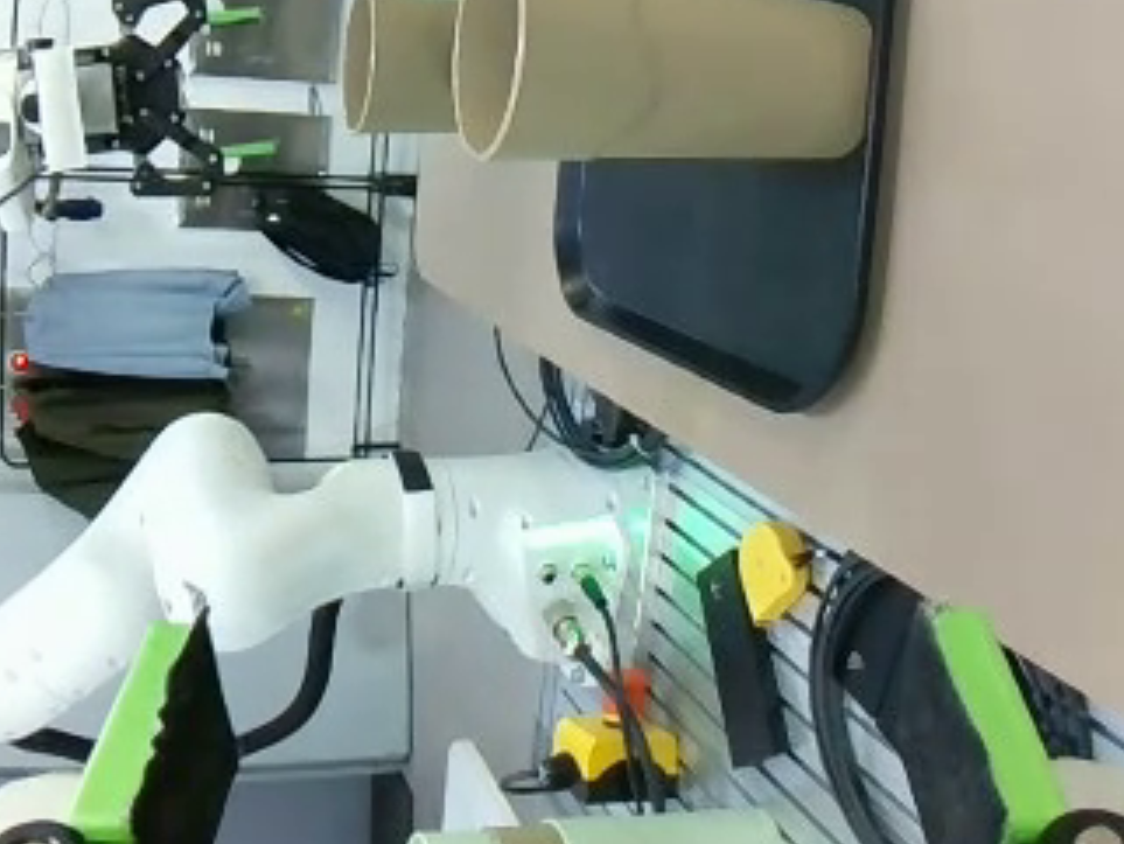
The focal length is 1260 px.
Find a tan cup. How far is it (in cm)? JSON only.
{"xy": [590, 54], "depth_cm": 44.0}
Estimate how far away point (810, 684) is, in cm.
76.8
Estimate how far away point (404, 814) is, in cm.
453.9
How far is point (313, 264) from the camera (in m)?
4.167
